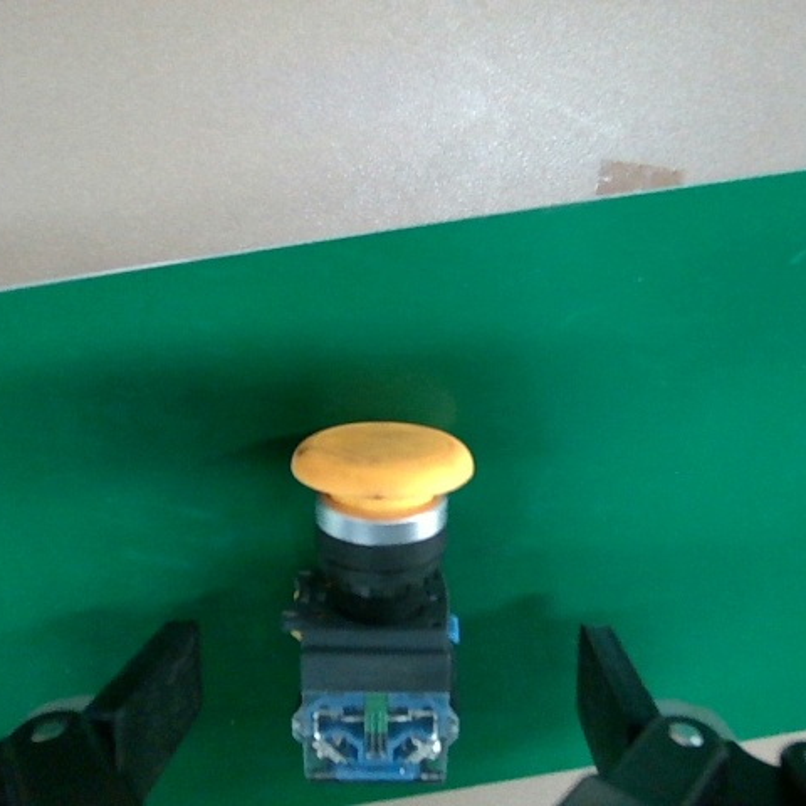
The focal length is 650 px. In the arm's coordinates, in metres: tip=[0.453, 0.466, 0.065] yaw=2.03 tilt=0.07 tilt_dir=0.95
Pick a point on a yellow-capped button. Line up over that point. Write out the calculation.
Yellow-capped button: at (378, 580)
Where the gripper would land: (394, 642)
Gap right in the image ≈ -0.002 m
Gap up in the image ≈ 0.029 m
Image right, in the arm's axes = (cos(yaw), sin(yaw)) = (cos(2.03), sin(2.03)) = (-0.443, 0.896)
Image up, in the arm's axes = (-sin(yaw), cos(yaw)) = (-0.896, -0.443)
Move = gap right × image right + gap up × image up = -0.002 × (-0.443, 0.896) + 0.029 × (-0.896, -0.443) = (-0.025, -0.015) m
Target = tip + move = (0.453, 0.466) + (-0.025, -0.015) = (0.428, 0.451) m
Length of the move = √((-0.025)² + (-0.015)²) = 0.029 m
Already lined up (within 0.02 m)? 0.029 ≥ 0.02, so no
